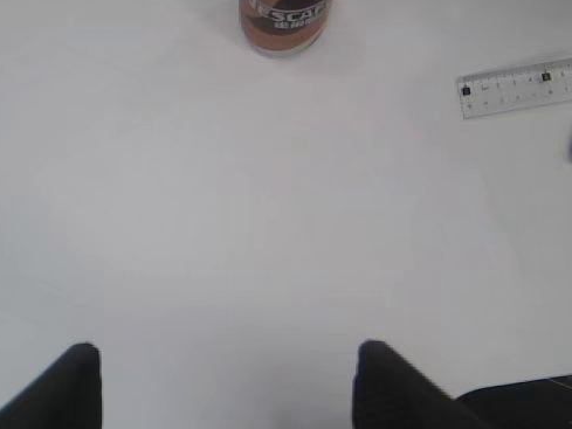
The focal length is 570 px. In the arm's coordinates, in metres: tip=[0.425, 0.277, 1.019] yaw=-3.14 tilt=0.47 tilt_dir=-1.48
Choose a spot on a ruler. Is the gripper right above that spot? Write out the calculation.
Ruler: pixel (552, 82)
Spot straight below the gripper: (238, 320)
Gap right in the picture ~ 0.203 m
Gap up in the picture ~ 0.158 m
Picture right, in the arm's axes = (cos(yaw), sin(yaw)) = (cos(-3.14), sin(-3.14)) = (-1.000, -0.002)
Picture up, in the arm's axes = (-sin(yaw), cos(yaw)) = (0.002, -1.000)
Move = gap right * picture right + gap up * picture up = 0.203 * (-1.000, -0.002) + 0.158 * (0.002, -1.000) = (-0.203, -0.158) m
New position = tip + move = (0.425, 0.277) + (-0.203, -0.158) = (0.222, 0.119) m
Distance to move = sqrt((-0.203)**2 + (-0.158)**2) = 0.257 m
Lined up (within 0.02 m)? 0.257 >= 0.02, so no
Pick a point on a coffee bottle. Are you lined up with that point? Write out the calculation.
Coffee bottle: pixel (284, 5)
Spot straight below the gripper: (238, 320)
Gap right in the picture ~ 0.024 m
Gap up in the picture ~ 0.176 m
Picture right, in the arm's axes = (cos(yaw), sin(yaw)) = (cos(-3.14), sin(-3.14)) = (-1.000, -0.002)
Picture up, in the arm's axes = (-sin(yaw), cos(yaw)) = (0.002, -1.000)
Move = gap right * picture right + gap up * picture up = 0.024 * (-1.000, -0.002) + 0.176 * (0.002, -1.000) = (-0.024, -0.176) m
New position = tip + move = (0.425, 0.277) + (-0.024, -0.176) = (0.401, 0.101) m
Distance to move = sqrt((-0.024)**2 + (-0.176)**2) = 0.178 m
Lined up (within 0.02 m)? 0.178 >= 0.02, so no
